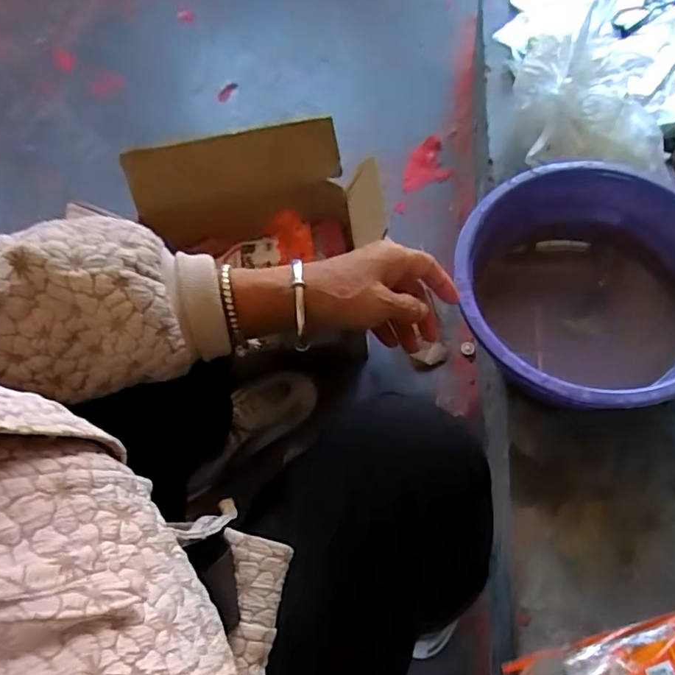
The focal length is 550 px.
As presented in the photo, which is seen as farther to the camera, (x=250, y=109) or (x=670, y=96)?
(x=250, y=109)

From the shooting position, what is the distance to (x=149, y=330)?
34.0 centimetres

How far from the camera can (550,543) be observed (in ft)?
1.695

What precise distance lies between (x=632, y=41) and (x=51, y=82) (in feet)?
3.448

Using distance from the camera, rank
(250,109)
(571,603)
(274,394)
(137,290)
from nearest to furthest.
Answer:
(137,290), (571,603), (274,394), (250,109)

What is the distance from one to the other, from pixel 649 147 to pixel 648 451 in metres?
0.394

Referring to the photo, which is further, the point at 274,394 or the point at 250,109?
the point at 250,109

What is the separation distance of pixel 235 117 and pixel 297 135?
18.08 inches

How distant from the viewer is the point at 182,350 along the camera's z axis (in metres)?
0.352

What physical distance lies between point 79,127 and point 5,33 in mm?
278

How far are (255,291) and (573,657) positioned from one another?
0.425 m

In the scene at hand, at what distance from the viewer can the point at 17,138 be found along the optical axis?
119.7 cm

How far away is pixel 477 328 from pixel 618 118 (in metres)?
0.384

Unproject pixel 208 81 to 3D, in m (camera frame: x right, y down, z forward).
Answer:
(-0.231, -0.476, 1.189)

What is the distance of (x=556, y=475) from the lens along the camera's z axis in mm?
548

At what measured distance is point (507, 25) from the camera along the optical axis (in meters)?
0.977

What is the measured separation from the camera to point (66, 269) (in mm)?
326

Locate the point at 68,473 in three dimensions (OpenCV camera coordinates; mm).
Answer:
(-102, 56, 226)

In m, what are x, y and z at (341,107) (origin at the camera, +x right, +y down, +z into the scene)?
(0.023, -0.454, 1.218)

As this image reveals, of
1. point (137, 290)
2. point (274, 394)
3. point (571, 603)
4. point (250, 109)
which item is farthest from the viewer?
point (250, 109)

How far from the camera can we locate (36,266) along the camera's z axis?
0.324 m

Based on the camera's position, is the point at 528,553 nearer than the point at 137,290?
No

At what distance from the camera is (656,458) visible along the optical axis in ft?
1.790
